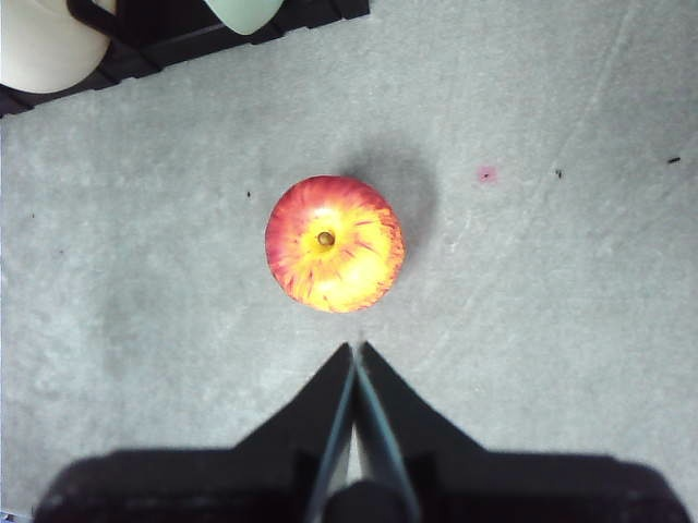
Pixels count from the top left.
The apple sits 12 cm from the gripper's fingertips.
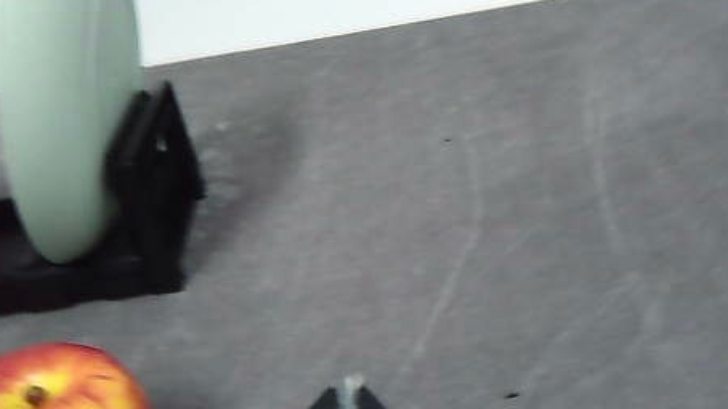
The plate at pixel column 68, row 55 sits 25 cm from the gripper's fingertips.
